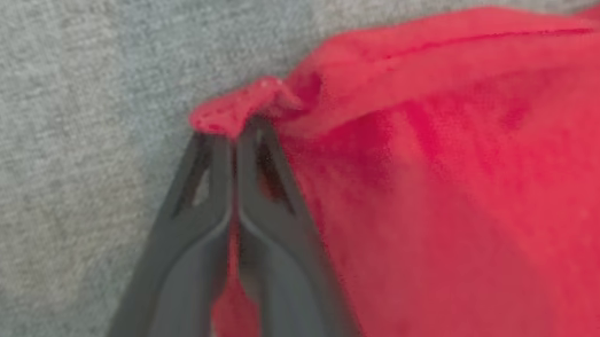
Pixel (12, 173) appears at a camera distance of 93mm.
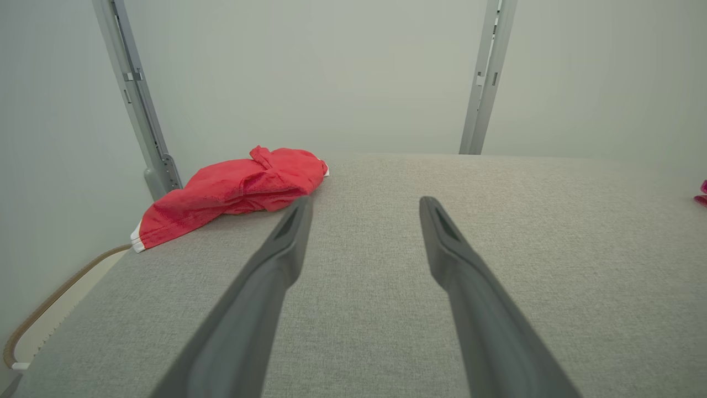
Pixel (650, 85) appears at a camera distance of 753mm.
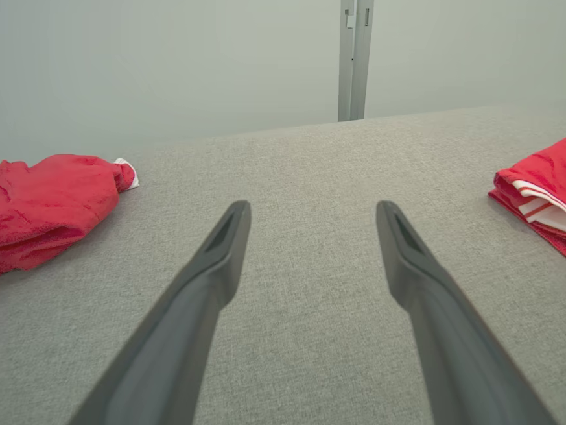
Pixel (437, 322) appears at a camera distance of 69mm.
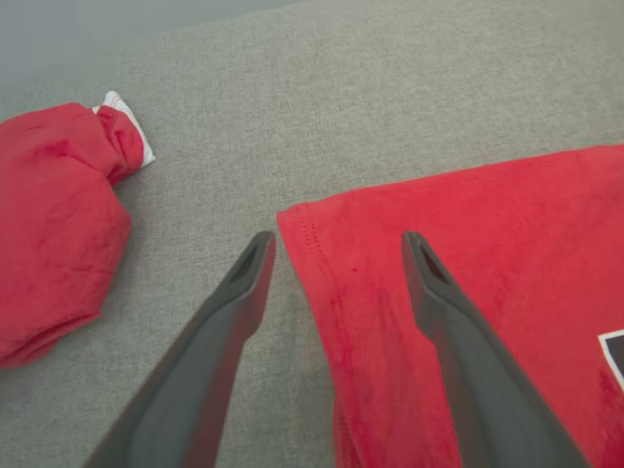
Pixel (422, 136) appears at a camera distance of 203mm.
